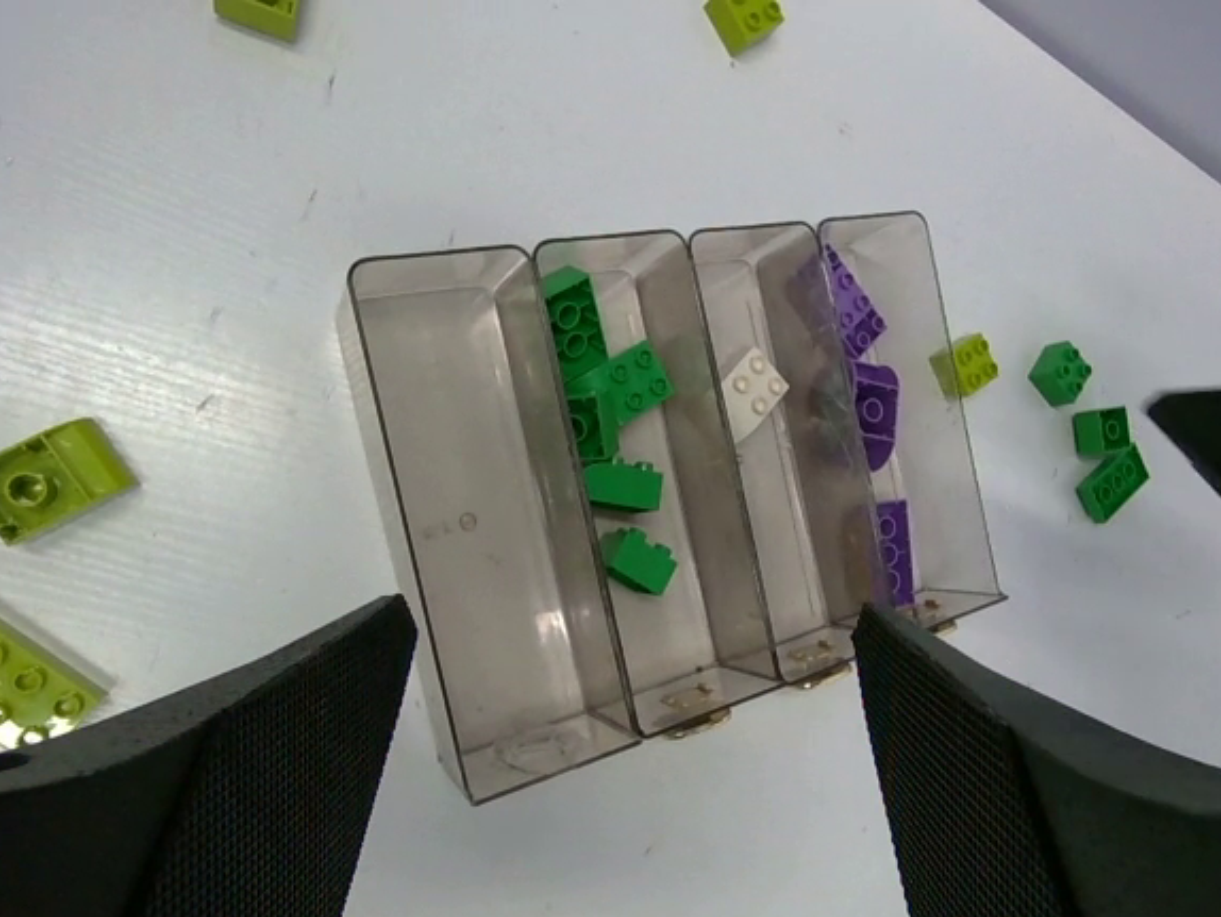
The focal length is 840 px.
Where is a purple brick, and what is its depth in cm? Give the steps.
Location: (875, 381)
Endpoints: (876, 367), (876, 469)
Size in pixels = 469 - 367 = 102 px
Actual size: about 5.9 cm
Distance from the camera = focal length * actual size / size in pixels = 840 * 5.9 / 102 = 48.6 cm
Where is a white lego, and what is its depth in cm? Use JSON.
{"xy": [754, 388], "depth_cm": 45.6}
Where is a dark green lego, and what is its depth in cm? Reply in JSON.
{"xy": [1122, 473], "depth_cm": 59.6}
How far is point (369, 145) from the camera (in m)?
0.39
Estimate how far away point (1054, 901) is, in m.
0.08
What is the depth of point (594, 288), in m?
0.44
